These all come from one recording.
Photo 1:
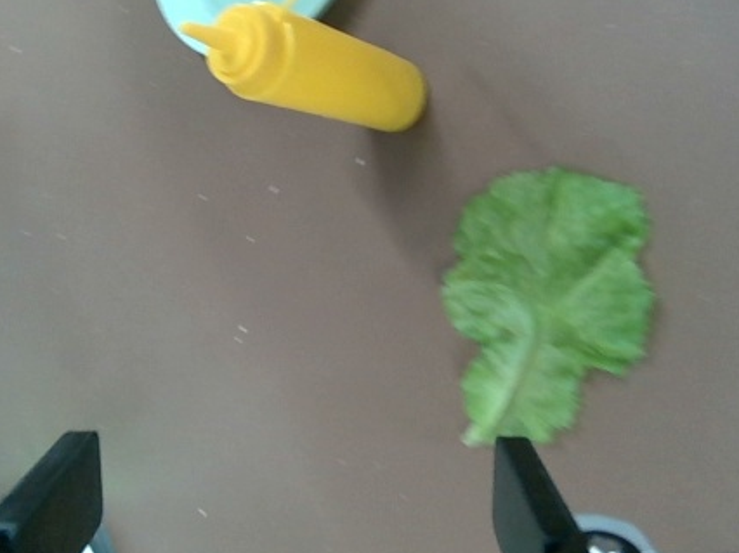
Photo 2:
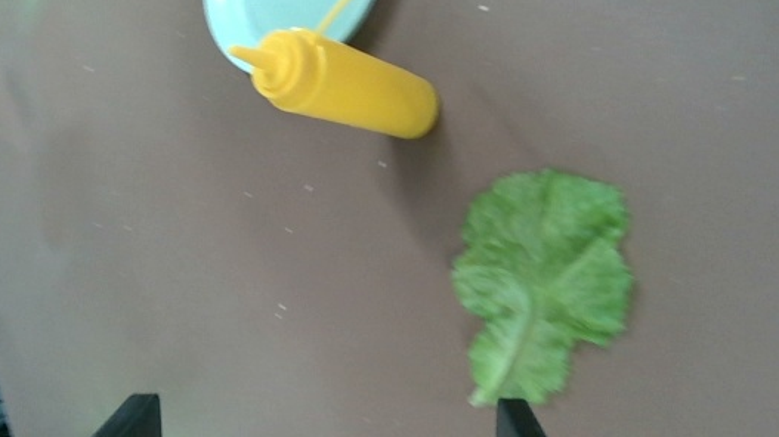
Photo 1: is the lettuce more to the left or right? right
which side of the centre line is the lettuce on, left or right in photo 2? right
